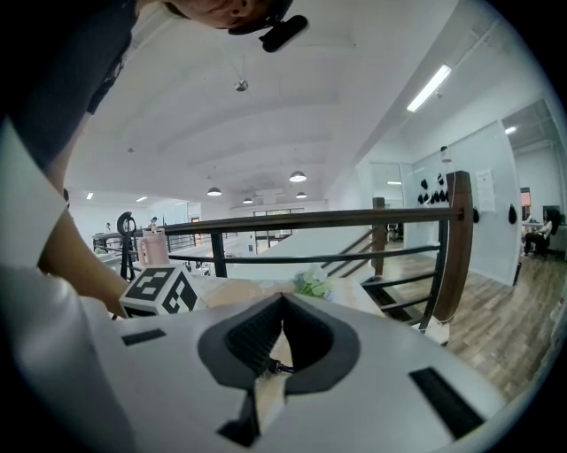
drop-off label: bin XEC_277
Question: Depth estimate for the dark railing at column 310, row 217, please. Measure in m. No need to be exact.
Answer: It's roughly 0.6 m from the lens.

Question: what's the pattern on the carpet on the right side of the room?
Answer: it isn't carpet over there, it's a wood-look plank floor.

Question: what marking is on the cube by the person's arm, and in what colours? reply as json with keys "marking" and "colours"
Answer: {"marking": "blocky square fiducial-style pattern", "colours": ["black", "white"]}

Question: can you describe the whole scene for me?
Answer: it's a wide fisheye view of a bright indoor space with a white ceiling, hanging lamps and a railing across the middle. a person leans in from the upper left, with their arm reaching down on the left side. dark gripper fingers show at the bottom, and there's a glass-walled room off to the right.

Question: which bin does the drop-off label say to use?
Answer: the label says bin XEC_277.

